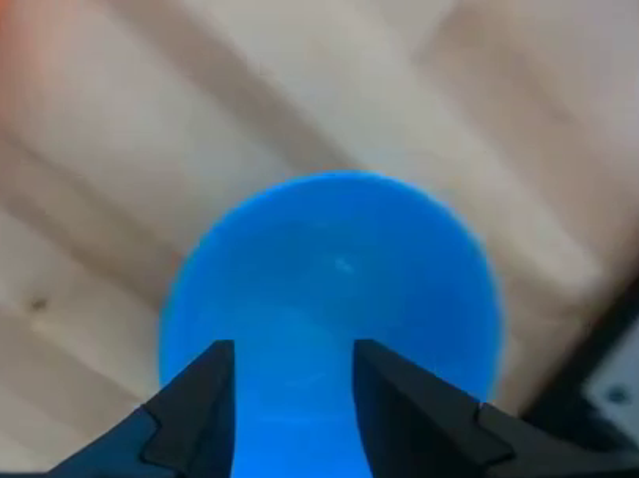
Test item: indicate whether the small round blue plastic bowl near (331, 321) is located left or right of the gripper. Right
What forward advance puts the fingertips level with the small round blue plastic bowl near (331, 321)? Measure in centimetres. Approx. 10.3 cm
